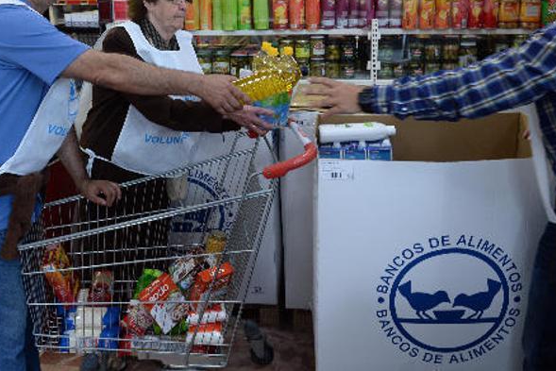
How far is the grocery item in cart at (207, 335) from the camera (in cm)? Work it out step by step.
Opposite edges: (186, 334), (223, 334)
True span ≈ 12.5 cm
Span in the image = 223 − 186 = 37 px
Focal length ≈ 630 px
Distance from the camera = focal length × true span ÷ span in the image = 630 × 12.5 ÷ 37 = 212.8 cm
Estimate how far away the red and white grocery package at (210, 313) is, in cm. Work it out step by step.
Opposite edges: (187, 317), (228, 313)
True span ≈ 14.2 cm
Span in the image = √((228 − 187)² + (317 − 313)²) = 41 px
Distance from the camera = focal length × true span ÷ span in the image = 630 × 14.2 ÷ 41 = 218.2 cm
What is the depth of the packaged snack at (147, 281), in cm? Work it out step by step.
Opposite edges: (133, 297), (161, 270)
True span ≈ 13.4 cm
Span in the image = √((161 − 133)² + (297 − 270)²) = 39 px
Distance from the camera = focal length × true span ÷ span in the image = 630 × 13.4 ÷ 39 = 216.5 cm
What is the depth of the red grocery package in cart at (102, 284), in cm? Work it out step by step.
Opposite edges: (100, 270), (100, 302)
True span ≈ 11.1 cm
Span in the image = 302 − 270 = 32 px
Distance from the camera = focal length × true span ÷ span in the image = 630 × 11.1 ÷ 32 = 218.5 cm
